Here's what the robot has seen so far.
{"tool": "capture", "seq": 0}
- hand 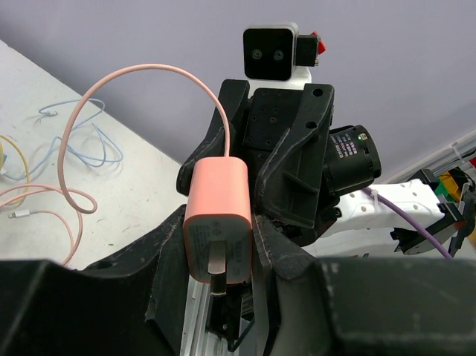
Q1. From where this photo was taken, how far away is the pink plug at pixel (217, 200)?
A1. approximately 4.6 inches

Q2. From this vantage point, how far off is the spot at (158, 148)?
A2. approximately 28.6 inches

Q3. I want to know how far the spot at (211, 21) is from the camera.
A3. approximately 21.3 inches

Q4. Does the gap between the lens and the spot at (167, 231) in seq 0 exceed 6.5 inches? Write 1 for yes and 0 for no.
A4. 0

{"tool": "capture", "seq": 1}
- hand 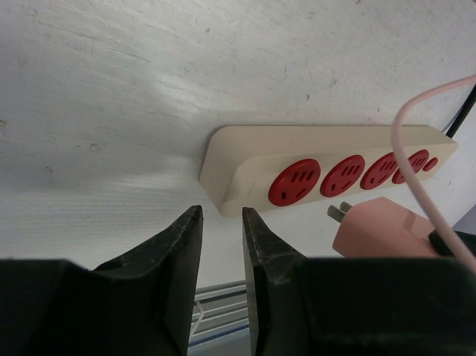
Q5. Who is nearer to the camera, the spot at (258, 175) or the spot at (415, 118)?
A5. the spot at (258, 175)

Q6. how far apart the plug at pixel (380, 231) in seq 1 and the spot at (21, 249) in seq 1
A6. approximately 6.9 inches

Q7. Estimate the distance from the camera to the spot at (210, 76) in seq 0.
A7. approximately 23.9 inches

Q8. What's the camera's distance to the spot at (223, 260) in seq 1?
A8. approximately 10.0 inches

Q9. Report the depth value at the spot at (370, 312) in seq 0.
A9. approximately 1.2 inches

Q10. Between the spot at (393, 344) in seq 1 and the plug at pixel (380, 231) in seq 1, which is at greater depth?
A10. the plug at pixel (380, 231) in seq 1

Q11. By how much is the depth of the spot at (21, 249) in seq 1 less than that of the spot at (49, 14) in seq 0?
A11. 15.9 inches

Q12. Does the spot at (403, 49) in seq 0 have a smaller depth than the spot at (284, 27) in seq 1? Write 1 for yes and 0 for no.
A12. 0

